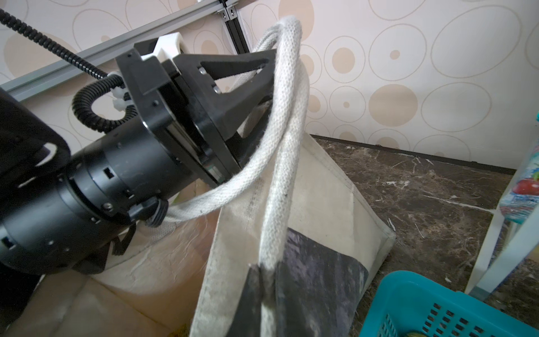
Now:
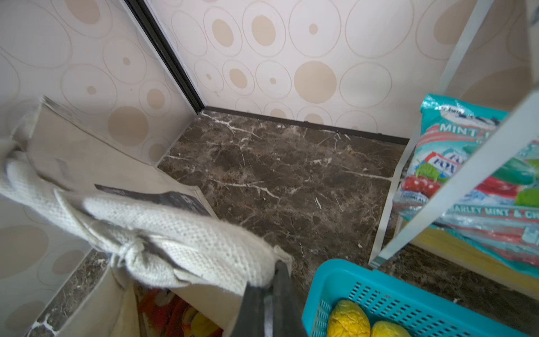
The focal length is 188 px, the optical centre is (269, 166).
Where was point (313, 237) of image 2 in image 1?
[385, 259]
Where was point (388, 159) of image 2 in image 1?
[487, 189]
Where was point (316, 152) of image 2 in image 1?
[390, 174]
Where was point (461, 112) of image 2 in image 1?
out of view
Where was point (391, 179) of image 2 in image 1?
[493, 212]
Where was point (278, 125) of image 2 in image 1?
[347, 147]
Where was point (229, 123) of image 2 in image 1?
hidden
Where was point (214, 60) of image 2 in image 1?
hidden
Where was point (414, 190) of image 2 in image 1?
[532, 193]
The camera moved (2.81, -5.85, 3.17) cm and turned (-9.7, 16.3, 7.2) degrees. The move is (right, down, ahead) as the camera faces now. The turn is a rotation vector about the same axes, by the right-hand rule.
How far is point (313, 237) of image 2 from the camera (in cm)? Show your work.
In image 1: (385, 259)
Lens distortion: small, but non-square pixels can throw off triangulation
Estimated depth ≈ 36.3 cm
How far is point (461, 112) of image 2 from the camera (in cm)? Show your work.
In image 1: out of view, so can't triangulate
Estimated depth ≈ 21.3 cm
